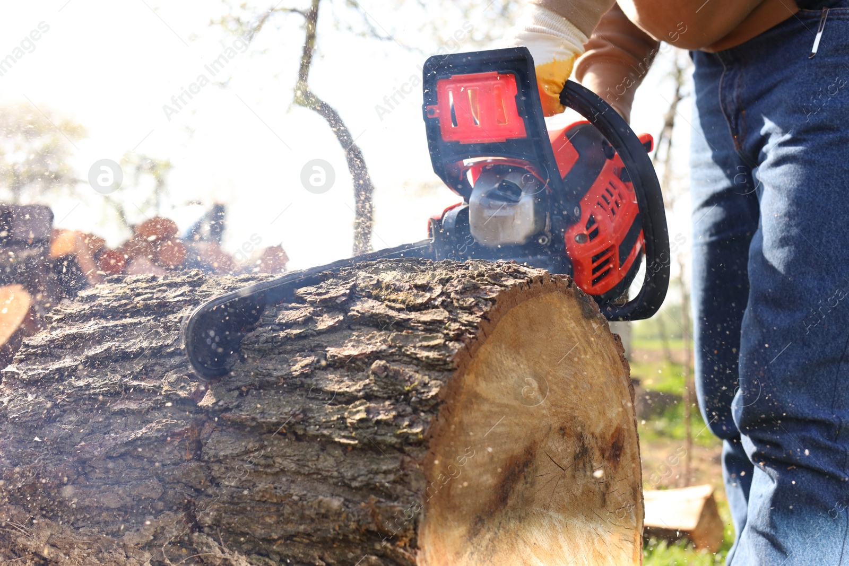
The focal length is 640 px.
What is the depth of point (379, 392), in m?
0.441
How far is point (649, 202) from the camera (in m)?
0.618
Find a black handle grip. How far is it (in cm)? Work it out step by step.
Location: (643, 199)
Edge pixels: (591, 90), (659, 308)
Apparent size = √((659 − 591)² + (308 − 90)²) = 228 px
Actual size ≈ 22.2 cm
Depth = focal length × actual size / apparent size = 640 × 22.2 / 228 = 62.3 cm
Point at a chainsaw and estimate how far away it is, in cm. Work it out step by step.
Location: (503, 200)
Edge pixels: (187, 319), (649, 149)
Apparent size = √((649 − 187)² + (319 − 149)²) = 492 px
Actual size ≈ 48.3 cm
Depth = focal length × actual size / apparent size = 640 × 48.3 / 492 = 62.8 cm
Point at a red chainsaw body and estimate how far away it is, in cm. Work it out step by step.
Location: (520, 159)
Edge pixels: (435, 85), (635, 270)
Apparent size = √((635 − 435)² + (270 − 85)²) = 272 px
Actual size ≈ 27.0 cm
Depth = focal length × actual size / apparent size = 640 × 27.0 / 272 = 63.5 cm
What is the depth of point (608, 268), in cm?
67.0
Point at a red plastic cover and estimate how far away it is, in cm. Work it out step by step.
Location: (478, 107)
Edge pixels: (428, 106), (518, 111)
Apparent size = √((518 − 428)² + (111 − 106)²) = 90 px
Actual size ≈ 8.6 cm
Depth = focal length × actual size / apparent size = 640 × 8.6 / 90 = 61.2 cm
